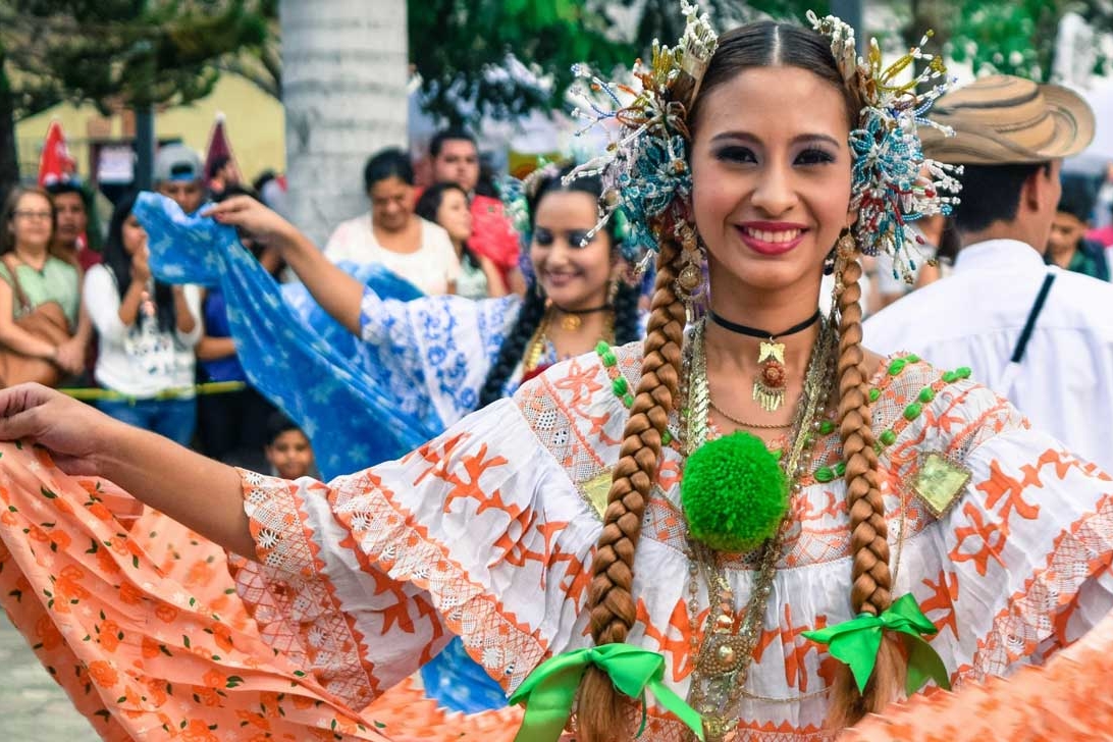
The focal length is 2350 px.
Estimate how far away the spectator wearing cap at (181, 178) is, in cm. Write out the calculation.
Endpoints: (183, 143), (183, 212)
True size ≈ 32.5 cm
Apparent size = 212 − 143 = 69 px
Depth = focal length × true size ÷ apparent size = 2350 × 32.5 ÷ 69 = 1106.9 cm
